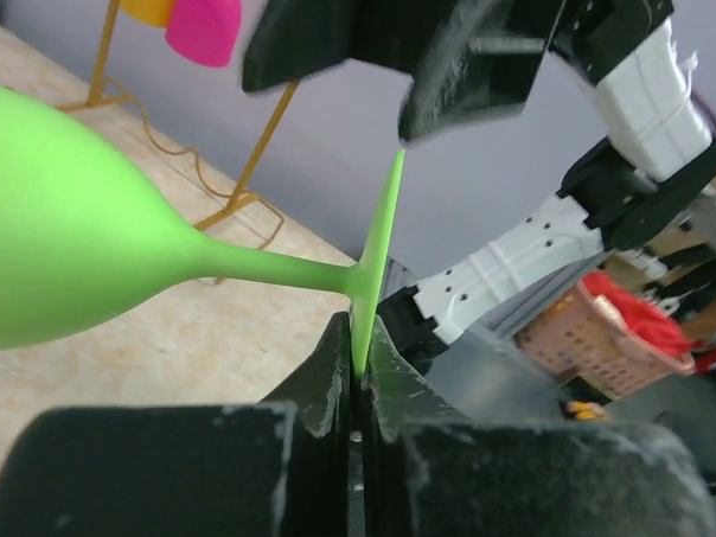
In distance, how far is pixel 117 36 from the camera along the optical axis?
733 mm

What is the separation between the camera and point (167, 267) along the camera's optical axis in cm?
12.3

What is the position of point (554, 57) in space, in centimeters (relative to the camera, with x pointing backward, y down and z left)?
(-63.8, -29.3, -27.3)

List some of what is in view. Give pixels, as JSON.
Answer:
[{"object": "smooth lime-green wine glass", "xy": [66, 235]}]

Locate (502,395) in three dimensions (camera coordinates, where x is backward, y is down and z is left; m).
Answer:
(-0.761, 0.209, -0.237)

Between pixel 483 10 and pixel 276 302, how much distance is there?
52.3 cm

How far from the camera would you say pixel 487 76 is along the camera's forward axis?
16.2 centimetres

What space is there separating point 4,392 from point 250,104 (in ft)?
1.781

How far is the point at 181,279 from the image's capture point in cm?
12.8

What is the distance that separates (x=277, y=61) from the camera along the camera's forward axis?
13.7 centimetres

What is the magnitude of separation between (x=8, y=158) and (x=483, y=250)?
44.6cm

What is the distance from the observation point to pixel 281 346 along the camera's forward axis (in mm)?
570

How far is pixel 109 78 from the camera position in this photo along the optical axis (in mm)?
757

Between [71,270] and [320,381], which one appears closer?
[320,381]

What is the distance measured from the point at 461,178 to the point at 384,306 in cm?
32.8

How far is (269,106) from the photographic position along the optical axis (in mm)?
748

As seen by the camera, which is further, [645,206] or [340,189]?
[340,189]

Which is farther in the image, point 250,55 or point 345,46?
point 345,46
